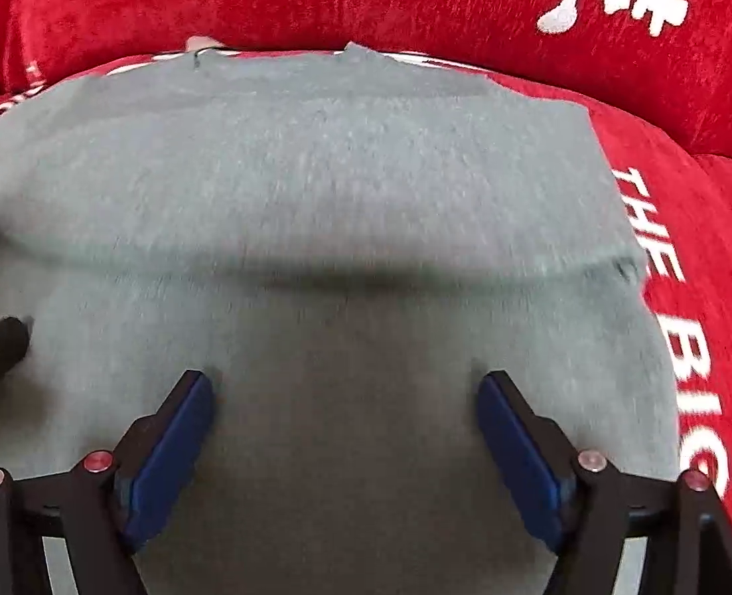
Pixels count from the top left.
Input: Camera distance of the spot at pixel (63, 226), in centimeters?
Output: The spot at pixel (63, 226) appears at a camera distance of 14.9 cm.
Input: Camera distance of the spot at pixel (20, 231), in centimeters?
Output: The spot at pixel (20, 231) appears at a camera distance of 14.6 cm.
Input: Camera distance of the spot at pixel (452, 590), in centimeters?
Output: The spot at pixel (452, 590) appears at a camera distance of 8.8 cm.
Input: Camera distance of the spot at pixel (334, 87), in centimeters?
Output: The spot at pixel (334, 87) appears at a camera distance of 23.5 cm.
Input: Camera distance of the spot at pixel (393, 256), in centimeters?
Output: The spot at pixel (393, 256) appears at a camera distance of 14.6 cm.
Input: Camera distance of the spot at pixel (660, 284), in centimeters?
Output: The spot at pixel (660, 284) appears at a camera distance of 16.1 cm.
